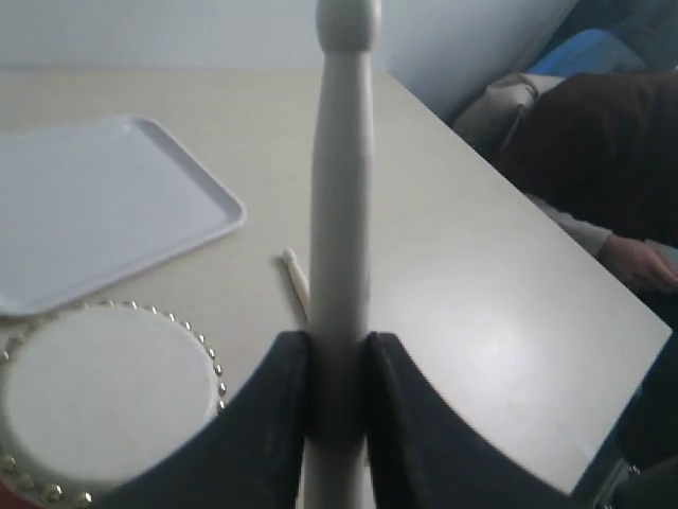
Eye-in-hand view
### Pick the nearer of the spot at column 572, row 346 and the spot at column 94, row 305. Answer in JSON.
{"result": "spot at column 94, row 305"}

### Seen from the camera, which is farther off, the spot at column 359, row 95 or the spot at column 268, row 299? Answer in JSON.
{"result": "spot at column 268, row 299"}

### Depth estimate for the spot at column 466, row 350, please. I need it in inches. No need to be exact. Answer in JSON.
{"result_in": 23}

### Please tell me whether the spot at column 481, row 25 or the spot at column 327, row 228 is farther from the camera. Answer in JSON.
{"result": "spot at column 481, row 25"}

